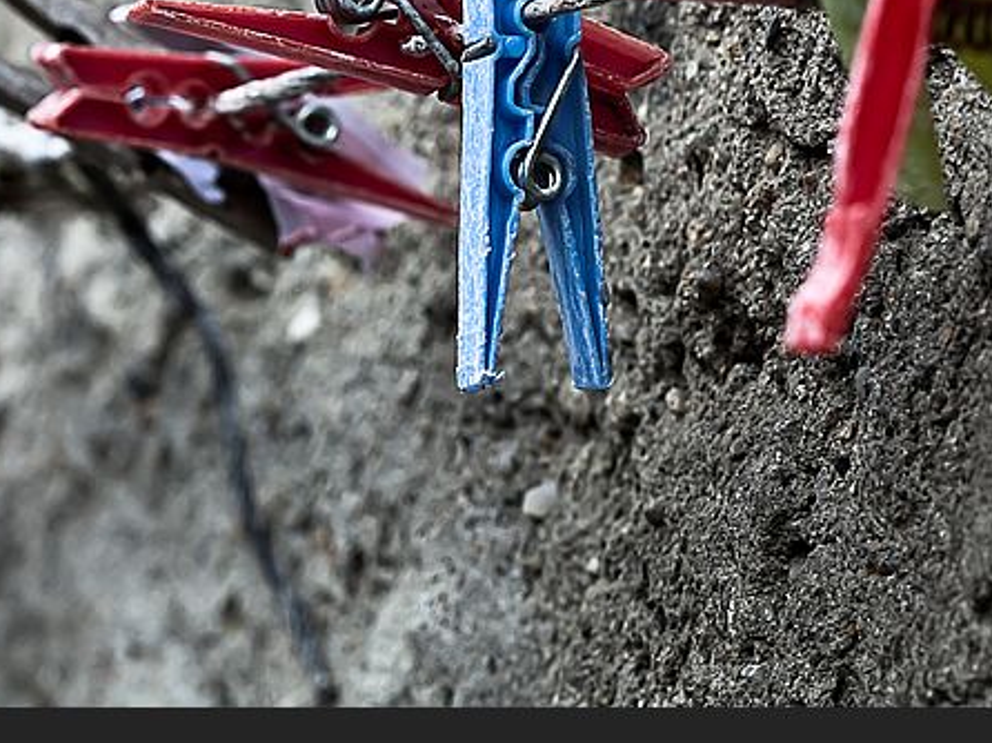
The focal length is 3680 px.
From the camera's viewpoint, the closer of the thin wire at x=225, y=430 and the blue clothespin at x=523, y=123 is the blue clothespin.
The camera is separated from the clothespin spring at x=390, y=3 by 45.9 centimetres.
